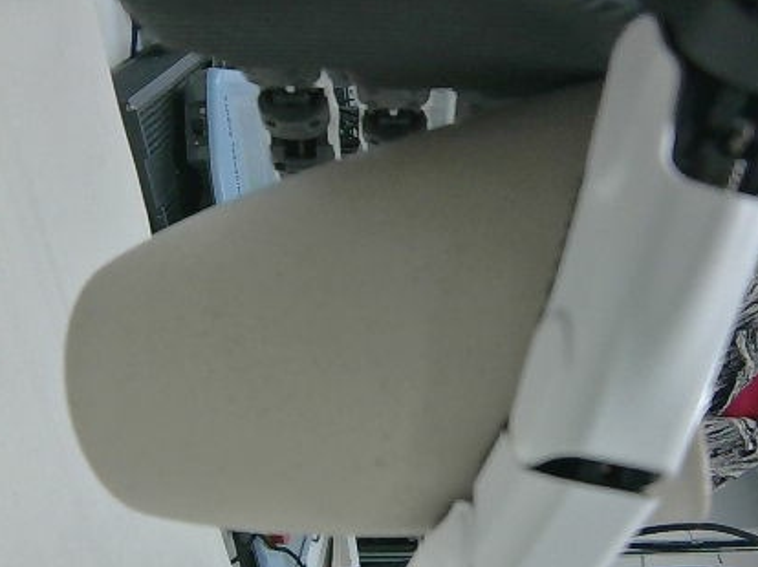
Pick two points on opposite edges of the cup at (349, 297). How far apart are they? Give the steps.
Actual size ≈ 5.3 cm
Edges: (309, 172), (424, 529)
Size in the image = √((424 - 309)² + (529 - 172)²) = 375 px
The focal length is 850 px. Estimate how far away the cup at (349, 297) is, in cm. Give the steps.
Distance = focal length × actual size / size in the image = 850 × 5.3 / 375 = 12.0 cm
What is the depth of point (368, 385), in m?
0.110
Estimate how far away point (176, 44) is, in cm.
9.4
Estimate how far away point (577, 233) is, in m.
0.084
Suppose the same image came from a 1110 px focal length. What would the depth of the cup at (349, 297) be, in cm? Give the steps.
Distance = focal length × actual size / size in the image = 1110 × 5.3 / 375 = 15.7 cm
